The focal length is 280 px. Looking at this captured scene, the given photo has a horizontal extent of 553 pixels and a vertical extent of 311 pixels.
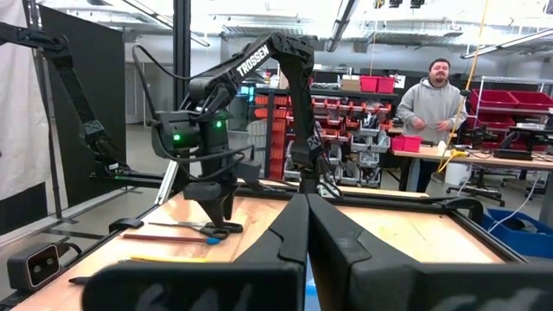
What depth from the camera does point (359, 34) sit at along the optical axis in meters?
4.72

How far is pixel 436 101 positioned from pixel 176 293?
2.76 metres

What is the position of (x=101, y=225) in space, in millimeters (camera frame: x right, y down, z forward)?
(-1518, 592, 2388)

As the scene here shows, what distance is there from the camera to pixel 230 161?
51.0cm

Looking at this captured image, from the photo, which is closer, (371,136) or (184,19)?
(184,19)

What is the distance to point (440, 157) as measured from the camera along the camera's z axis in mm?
2277

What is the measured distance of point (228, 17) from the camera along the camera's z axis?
476.1 centimetres

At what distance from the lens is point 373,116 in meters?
2.35

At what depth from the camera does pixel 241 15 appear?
15.487 ft

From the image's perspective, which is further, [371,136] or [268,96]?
[268,96]

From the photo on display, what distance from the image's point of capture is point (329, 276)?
7.1cm

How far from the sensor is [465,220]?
2.223ft

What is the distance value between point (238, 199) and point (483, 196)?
3.77m

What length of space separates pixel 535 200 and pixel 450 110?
2.05 meters

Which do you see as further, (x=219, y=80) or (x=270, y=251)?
(x=219, y=80)

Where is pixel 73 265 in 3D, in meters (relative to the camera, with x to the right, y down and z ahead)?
(-0.312, 0.166, 0.424)

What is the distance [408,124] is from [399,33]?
2998mm

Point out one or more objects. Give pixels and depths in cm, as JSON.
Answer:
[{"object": "person", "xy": [436, 96], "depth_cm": 237.2}, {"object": "thin reddish stick", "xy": [165, 238], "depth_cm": 52.5}]
